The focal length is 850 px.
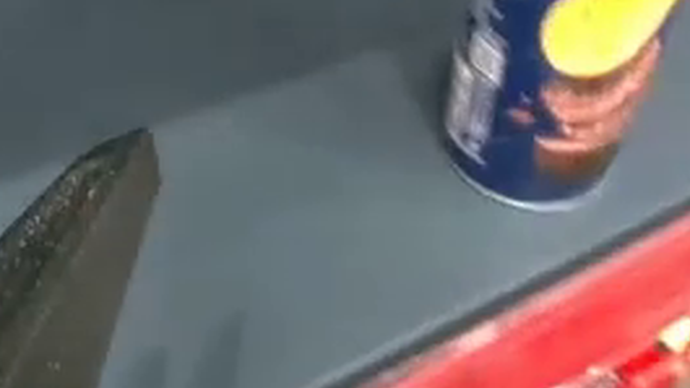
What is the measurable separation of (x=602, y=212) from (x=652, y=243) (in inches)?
0.81

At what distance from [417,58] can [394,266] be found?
0.099 meters

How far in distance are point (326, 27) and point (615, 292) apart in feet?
0.514

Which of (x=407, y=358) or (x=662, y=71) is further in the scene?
(x=662, y=71)

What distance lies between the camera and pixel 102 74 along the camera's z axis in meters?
0.332

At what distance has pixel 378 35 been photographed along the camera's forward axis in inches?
13.84

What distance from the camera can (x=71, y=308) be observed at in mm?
103

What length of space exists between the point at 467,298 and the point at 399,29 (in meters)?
0.127

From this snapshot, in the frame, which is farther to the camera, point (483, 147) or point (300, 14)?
point (300, 14)

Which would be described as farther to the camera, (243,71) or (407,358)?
(243,71)

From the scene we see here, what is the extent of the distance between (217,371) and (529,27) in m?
0.137

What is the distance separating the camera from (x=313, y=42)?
0.348m

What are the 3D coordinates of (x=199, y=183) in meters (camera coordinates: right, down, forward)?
(-0.049, -0.003, 0.302)

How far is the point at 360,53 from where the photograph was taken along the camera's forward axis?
34.5 cm

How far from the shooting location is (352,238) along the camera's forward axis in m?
0.292

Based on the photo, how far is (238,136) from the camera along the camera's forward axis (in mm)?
316

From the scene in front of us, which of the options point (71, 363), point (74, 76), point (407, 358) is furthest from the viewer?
point (74, 76)

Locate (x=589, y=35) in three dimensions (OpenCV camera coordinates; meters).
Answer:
(0.070, -0.045, 0.240)

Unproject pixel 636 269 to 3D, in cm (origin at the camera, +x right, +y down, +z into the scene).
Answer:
(10.4, 2.7, 29.5)

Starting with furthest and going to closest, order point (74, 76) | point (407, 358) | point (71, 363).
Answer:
1. point (74, 76)
2. point (407, 358)
3. point (71, 363)

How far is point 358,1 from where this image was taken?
364 mm

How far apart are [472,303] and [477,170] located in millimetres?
49

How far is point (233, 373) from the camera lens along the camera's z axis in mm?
261
